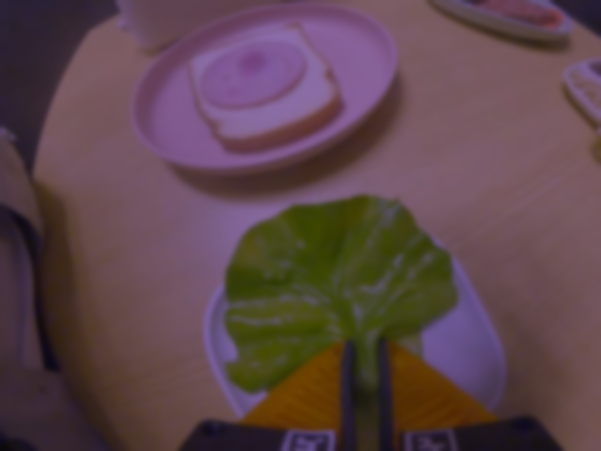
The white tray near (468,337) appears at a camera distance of five inches.
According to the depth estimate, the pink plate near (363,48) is eight inches from the camera.
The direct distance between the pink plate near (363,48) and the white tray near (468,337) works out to ten inches.
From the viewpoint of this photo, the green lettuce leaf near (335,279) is six inches away.
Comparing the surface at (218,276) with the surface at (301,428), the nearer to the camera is the surface at (301,428).
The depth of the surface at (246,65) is eight inches.
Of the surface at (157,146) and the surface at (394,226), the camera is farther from the surface at (157,146).
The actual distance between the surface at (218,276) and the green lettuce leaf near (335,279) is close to three inches.
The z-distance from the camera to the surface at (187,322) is seven inches.
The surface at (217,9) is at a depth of ten inches.
